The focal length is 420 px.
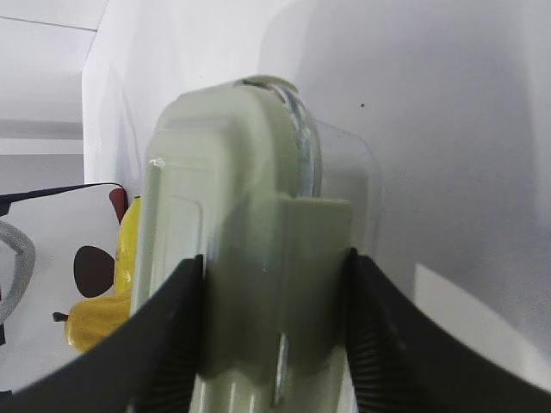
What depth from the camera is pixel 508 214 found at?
11.1 cm

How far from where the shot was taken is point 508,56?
0.110m

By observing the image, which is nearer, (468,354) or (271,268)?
(468,354)

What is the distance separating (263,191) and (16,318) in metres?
0.388

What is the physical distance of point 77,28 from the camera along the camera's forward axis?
0.667 meters

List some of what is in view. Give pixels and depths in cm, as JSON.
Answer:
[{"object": "green lid clip", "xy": [274, 259], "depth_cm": 10.4}, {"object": "pear", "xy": [99, 323], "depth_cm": 23.1}]

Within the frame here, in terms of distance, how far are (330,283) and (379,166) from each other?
0.188 feet

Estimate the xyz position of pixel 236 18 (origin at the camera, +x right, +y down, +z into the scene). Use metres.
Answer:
(-0.024, -0.101, 0.248)

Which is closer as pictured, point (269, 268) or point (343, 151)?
point (269, 268)

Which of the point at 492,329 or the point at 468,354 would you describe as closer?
the point at 468,354

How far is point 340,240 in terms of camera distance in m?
0.112

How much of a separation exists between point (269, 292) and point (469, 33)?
0.297 ft

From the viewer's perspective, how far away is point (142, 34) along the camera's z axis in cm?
43.2

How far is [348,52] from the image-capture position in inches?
6.47

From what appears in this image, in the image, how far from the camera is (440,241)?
0.424 feet

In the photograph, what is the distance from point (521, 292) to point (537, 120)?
0.141 feet

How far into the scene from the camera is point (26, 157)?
49.73 inches

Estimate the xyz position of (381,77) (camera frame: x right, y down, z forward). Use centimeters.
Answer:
(3.7, -4.0, 15.0)
